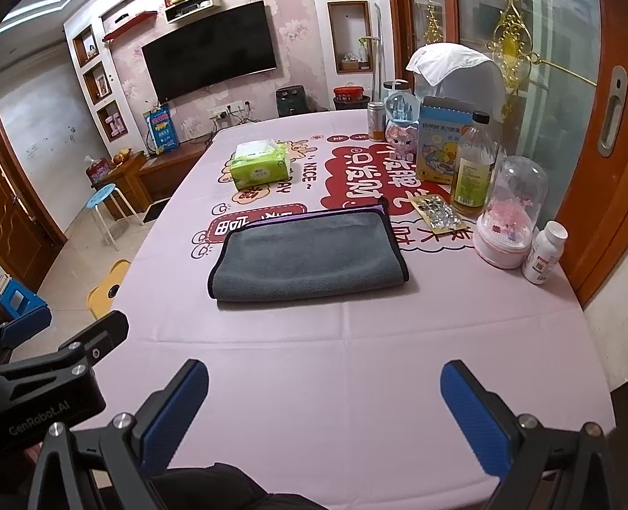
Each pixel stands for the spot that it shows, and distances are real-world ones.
est. distance the spot at pixel x=491, y=398 to the spot at pixel x=152, y=350: 18.0 inches
est. distance the spot at pixel x=327, y=226 to the spot at pixel x=449, y=291: 9.3 inches
est. distance the spot at pixel x=430, y=343 to the spot at pixel x=280, y=463: 9.4 inches
sensor-to-spot at pixel x=280, y=463 distance: 9.6 inches
the spot at pixel x=491, y=398/the spot at pixel x=430, y=343 farther from lens: The spot at pixel x=430, y=343
